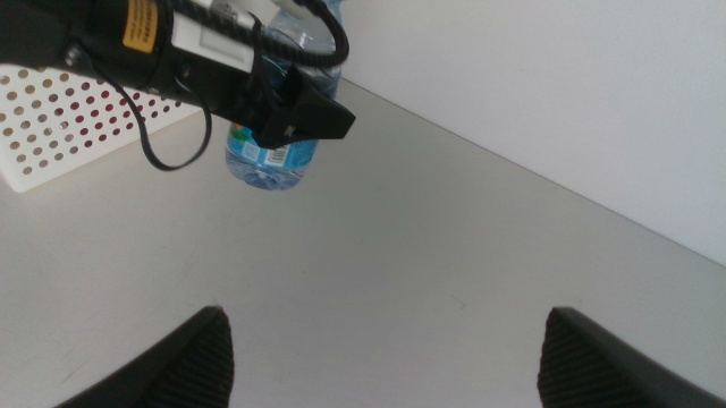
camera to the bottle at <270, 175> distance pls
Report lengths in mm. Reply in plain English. I'd say 374 mm.
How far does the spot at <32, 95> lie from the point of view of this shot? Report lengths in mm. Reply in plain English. It's about 463 mm away.
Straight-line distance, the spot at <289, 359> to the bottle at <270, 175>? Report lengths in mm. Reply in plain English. roughly 149 mm
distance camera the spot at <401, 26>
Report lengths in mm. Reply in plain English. About 599 mm from the camera.
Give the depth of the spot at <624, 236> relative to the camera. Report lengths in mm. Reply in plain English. 535 mm.
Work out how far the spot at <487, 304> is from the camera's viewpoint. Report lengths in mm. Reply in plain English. About 459 mm.
